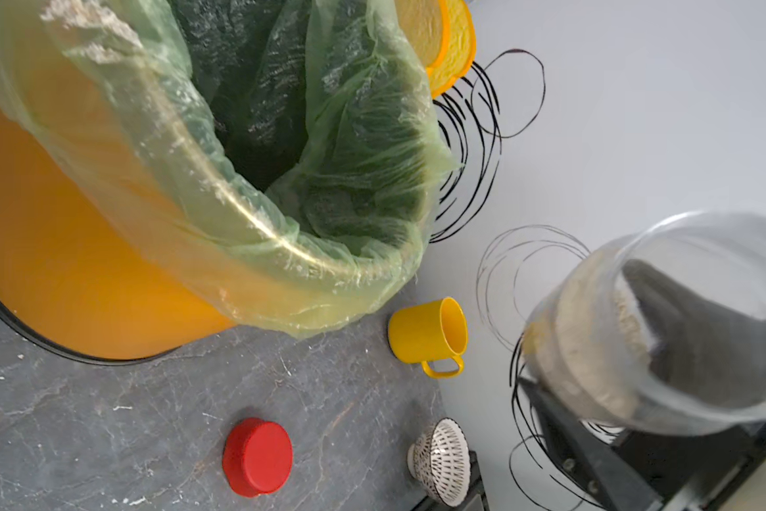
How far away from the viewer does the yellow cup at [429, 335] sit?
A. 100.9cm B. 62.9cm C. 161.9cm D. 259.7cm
B.
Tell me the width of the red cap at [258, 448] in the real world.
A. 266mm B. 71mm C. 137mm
B.
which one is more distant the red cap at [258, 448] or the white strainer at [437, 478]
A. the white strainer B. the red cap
A.
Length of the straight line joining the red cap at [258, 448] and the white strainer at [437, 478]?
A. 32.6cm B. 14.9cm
A.
